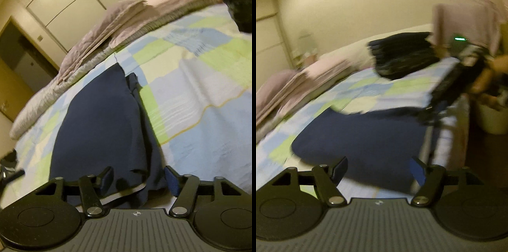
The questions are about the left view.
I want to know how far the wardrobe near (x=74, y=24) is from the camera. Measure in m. ~1.670 m
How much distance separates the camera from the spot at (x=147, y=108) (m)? ~0.273 m
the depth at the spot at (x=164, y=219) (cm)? ~4.9 cm
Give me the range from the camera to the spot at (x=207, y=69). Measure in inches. ~9.4 in
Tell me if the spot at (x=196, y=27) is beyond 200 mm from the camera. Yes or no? yes
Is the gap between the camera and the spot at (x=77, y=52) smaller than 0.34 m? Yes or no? no
